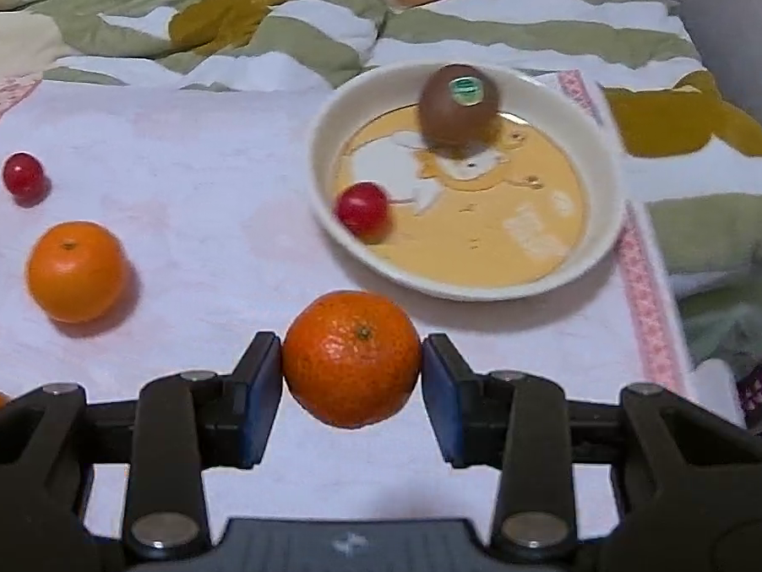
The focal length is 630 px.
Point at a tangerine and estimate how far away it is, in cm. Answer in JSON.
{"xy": [351, 359], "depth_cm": 13.4}
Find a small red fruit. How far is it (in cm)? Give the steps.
Pixel: (361, 210)
Endpoints: (345, 189), (383, 227)
Size in the image = sqrt((383 - 345)^2 + (227 - 189)^2) = 54 px
True size: about 3.1 cm
Depth = focal length * true size / size in the image = 630 * 3.1 / 54 = 36.2 cm
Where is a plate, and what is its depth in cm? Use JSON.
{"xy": [598, 233], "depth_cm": 34.9}
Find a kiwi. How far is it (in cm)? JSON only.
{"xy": [459, 106], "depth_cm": 39.5}
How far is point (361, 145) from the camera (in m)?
0.419
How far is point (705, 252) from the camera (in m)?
0.534
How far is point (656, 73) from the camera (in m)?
0.772
